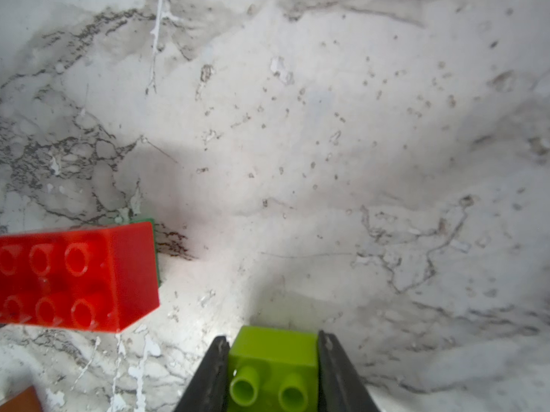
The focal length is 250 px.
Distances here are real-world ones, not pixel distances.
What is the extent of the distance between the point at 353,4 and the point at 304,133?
44 mm

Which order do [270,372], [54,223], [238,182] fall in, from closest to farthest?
[270,372] → [238,182] → [54,223]

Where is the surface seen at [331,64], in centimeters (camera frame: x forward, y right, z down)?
(9.3, 2.0, -4.8)

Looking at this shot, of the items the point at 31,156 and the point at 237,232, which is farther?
the point at 31,156

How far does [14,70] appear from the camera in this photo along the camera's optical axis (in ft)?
0.44

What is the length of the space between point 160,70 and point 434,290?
0.14m

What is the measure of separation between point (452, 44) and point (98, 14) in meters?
0.15

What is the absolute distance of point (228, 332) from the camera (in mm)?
111

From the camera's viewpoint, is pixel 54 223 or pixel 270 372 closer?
pixel 270 372

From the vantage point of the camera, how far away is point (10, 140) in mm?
140

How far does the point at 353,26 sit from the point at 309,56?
0.056 ft

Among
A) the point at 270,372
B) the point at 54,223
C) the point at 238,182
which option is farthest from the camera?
the point at 54,223

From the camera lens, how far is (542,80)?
0.256 feet

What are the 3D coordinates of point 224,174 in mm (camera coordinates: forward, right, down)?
(107, -22, -12)

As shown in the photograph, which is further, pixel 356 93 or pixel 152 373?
pixel 152 373

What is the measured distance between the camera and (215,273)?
4.36 inches

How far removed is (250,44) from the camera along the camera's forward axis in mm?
100

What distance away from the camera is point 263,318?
0.349 ft

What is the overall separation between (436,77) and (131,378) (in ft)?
0.59

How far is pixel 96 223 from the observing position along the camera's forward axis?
12.7 cm

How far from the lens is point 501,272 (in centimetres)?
8.4

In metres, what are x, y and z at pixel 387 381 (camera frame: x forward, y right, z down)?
(0.095, 0.042, 0.061)

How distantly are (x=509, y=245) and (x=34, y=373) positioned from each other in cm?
24.3
